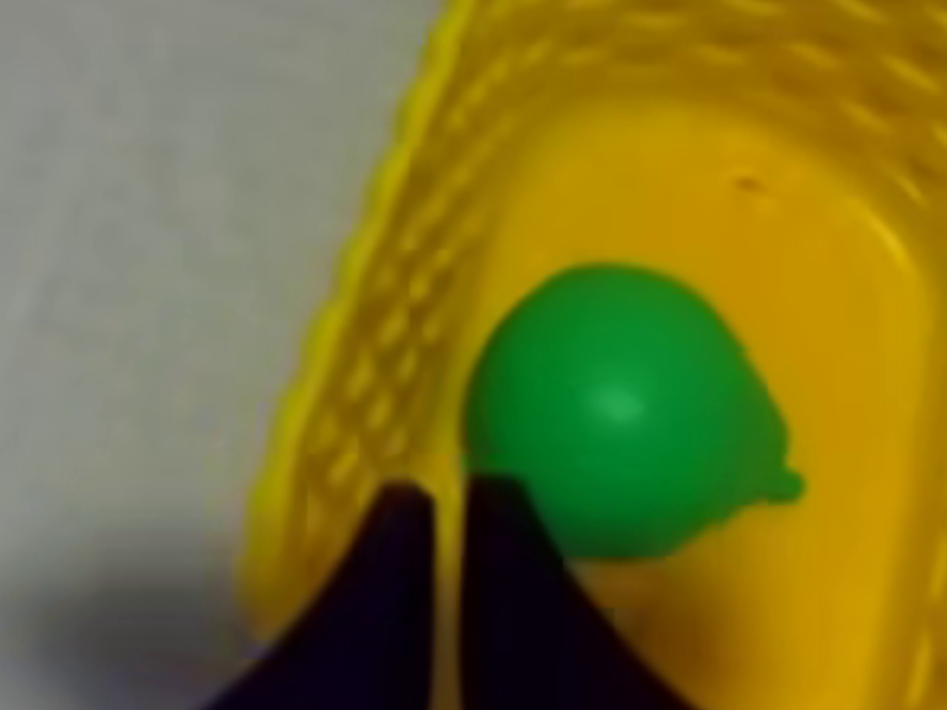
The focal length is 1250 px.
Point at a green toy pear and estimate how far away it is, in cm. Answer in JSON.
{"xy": [622, 417], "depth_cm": 24.2}
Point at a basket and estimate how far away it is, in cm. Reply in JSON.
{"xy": [791, 87], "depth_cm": 31.9}
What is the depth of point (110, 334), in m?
0.278
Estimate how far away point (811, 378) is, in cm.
30.9
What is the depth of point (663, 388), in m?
0.244
